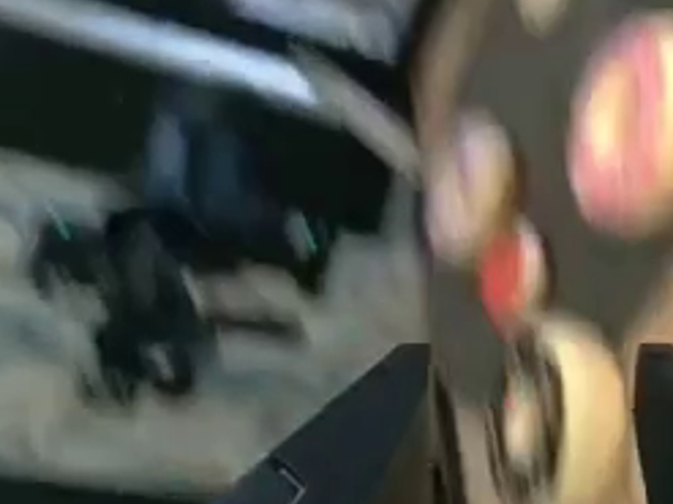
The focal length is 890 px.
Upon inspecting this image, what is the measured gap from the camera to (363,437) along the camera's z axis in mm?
80

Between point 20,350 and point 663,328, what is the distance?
2.658 metres

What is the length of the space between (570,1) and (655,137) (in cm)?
20.4

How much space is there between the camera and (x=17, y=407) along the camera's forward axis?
2603 millimetres

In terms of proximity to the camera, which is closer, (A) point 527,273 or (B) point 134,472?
(A) point 527,273

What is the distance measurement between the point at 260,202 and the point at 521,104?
47.3 cm

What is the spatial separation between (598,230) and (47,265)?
0.594m

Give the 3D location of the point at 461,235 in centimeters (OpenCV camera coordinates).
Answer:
(7.3, -0.9, 50.1)

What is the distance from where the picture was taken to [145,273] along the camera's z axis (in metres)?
0.849

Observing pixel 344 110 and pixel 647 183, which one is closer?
pixel 647 183

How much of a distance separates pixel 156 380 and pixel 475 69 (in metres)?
0.433

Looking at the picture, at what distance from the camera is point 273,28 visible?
76.5 centimetres

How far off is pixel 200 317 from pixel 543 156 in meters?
0.477

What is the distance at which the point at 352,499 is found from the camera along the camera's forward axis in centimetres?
6.8

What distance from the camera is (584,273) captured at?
39.5cm

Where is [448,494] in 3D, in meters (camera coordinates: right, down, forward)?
(0.061, 0.130, 0.475)

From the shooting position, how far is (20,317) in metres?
2.858

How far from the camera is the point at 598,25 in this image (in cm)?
44.1

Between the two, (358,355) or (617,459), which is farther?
(358,355)

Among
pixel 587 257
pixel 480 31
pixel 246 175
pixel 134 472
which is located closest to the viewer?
pixel 587 257

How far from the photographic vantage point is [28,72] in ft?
10.971

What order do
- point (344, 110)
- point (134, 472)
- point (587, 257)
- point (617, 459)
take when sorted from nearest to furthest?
1. point (617, 459)
2. point (587, 257)
3. point (344, 110)
4. point (134, 472)

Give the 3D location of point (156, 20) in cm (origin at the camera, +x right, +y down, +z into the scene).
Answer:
(-14.4, -19.1, 75.7)
